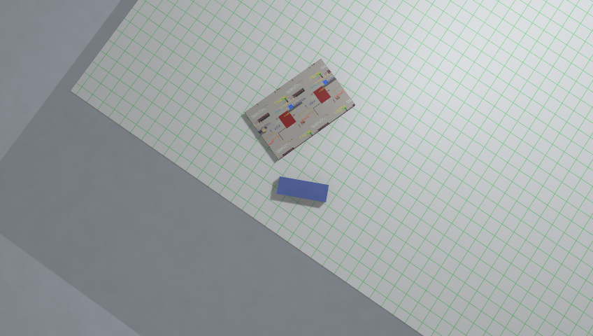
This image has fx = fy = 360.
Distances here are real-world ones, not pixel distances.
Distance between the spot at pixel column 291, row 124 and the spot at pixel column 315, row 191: 0.108 metres
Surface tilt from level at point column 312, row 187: 0 deg
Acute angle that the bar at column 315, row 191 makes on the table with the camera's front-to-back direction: 80 deg
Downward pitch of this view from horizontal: 86 deg
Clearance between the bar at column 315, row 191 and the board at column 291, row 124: 0.026 metres
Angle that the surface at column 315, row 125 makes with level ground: 0 deg
